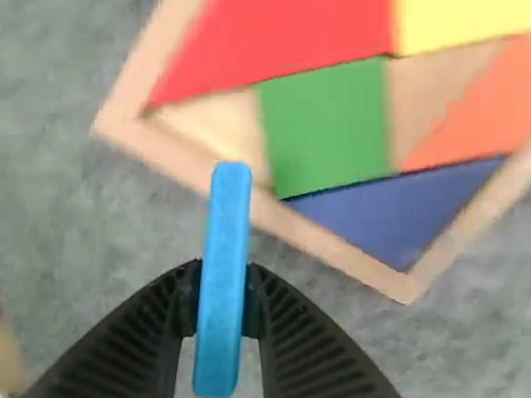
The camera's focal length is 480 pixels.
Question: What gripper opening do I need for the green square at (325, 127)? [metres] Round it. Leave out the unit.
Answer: 0.04

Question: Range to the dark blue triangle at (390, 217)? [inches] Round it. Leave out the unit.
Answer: 6

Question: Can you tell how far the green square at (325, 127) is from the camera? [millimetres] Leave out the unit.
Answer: 141

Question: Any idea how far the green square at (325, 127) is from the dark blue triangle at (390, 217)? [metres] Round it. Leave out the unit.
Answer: 0.04

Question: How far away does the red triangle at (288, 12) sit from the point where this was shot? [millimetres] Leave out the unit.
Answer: 126

